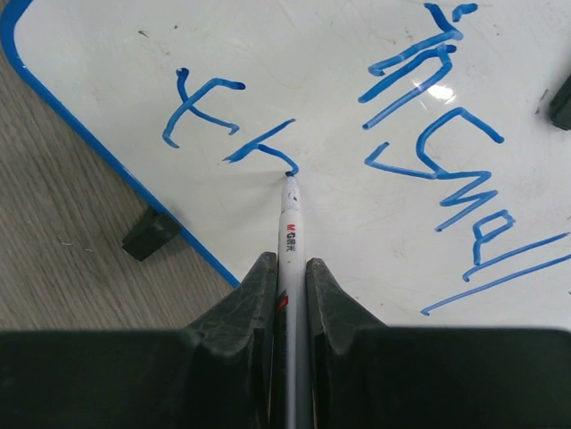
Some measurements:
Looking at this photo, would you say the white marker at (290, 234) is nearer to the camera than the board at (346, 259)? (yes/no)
Yes.
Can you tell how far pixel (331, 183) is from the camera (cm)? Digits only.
18.3
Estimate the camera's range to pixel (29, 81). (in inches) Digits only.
7.1
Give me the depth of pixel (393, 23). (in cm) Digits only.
14.2
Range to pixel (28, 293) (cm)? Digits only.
19.8
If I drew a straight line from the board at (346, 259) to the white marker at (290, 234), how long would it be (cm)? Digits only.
7.3
